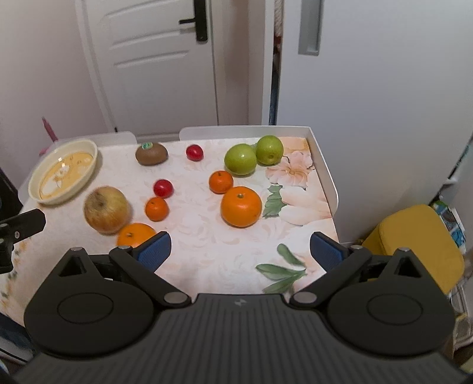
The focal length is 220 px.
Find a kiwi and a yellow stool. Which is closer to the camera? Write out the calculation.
Kiwi: at (150, 154), depth ~ 38.2 cm
Yellow stool: at (416, 227), depth ~ 63.6 cm
Compare the depths: 38.2 < 63.6
Closer to the camera: kiwi
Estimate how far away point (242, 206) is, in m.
0.286
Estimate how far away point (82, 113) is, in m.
1.024
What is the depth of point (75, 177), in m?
0.374
